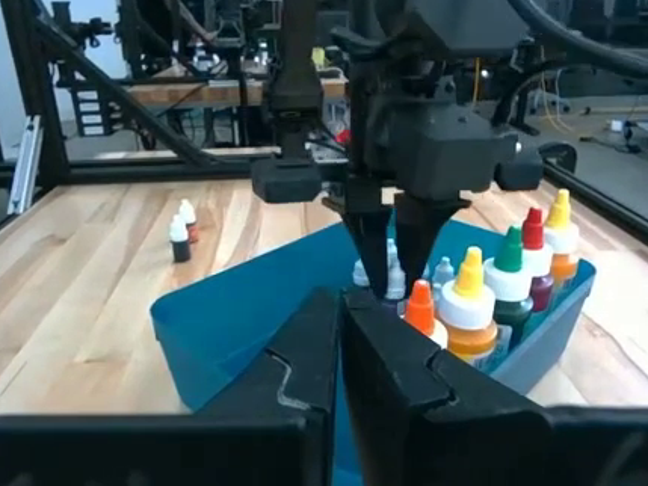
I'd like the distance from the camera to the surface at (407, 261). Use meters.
0.324 m
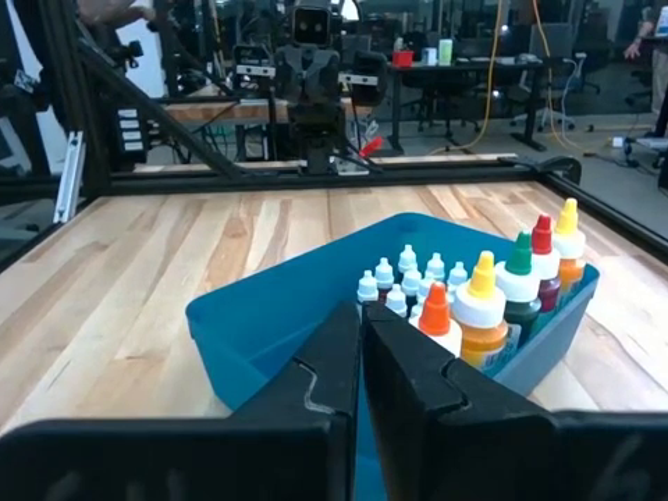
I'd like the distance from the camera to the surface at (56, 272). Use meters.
0.513 m
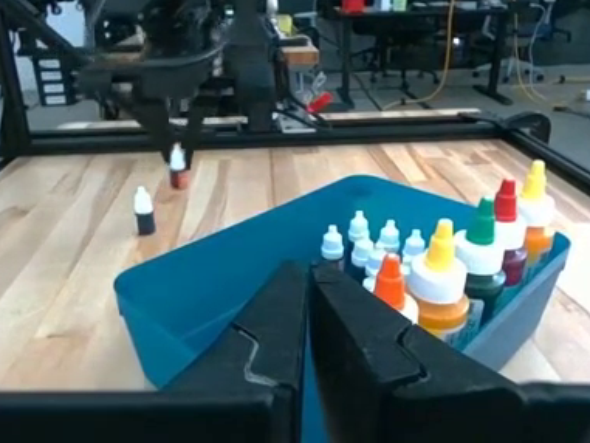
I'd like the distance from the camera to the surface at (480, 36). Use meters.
3.648 m
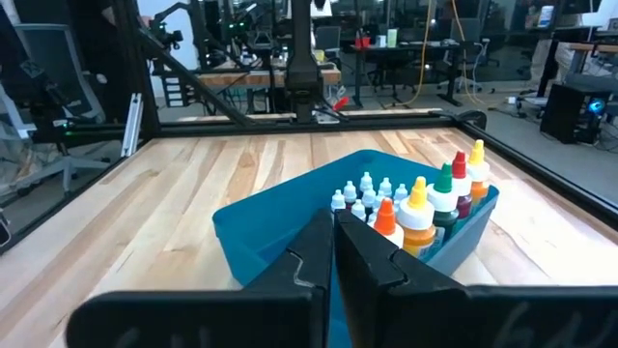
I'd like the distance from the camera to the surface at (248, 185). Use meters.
0.514 m
